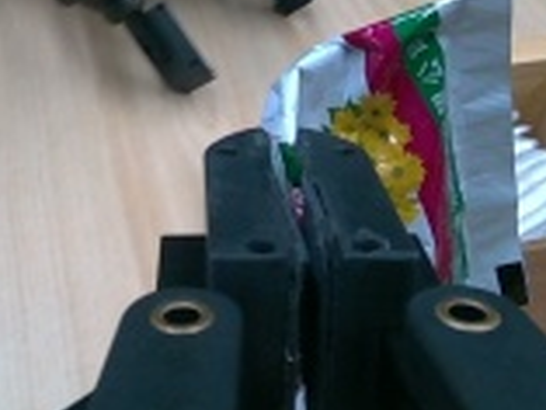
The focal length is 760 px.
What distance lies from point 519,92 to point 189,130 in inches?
5.23

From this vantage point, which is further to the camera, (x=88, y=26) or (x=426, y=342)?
(x=88, y=26)

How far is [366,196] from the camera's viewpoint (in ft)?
0.284

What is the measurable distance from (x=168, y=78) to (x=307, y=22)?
0.089 meters

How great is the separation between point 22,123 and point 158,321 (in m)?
0.264

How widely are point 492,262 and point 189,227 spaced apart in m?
0.155

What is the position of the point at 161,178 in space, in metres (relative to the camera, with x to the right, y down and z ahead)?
(-0.044, -0.010, 0.296)

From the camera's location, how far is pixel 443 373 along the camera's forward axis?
2.53 inches

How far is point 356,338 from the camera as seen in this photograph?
0.078 meters

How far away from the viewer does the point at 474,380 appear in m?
0.063

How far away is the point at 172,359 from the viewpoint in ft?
0.207

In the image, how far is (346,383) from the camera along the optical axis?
0.263 feet

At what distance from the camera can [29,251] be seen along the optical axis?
0.882ft

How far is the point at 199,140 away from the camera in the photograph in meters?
0.312

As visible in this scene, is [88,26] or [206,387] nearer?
[206,387]

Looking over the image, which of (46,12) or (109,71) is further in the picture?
(46,12)

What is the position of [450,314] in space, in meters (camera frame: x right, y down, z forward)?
(0.016, 0.010, 0.072)

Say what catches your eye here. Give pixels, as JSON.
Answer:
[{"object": "foil packet", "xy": [401, 116]}]
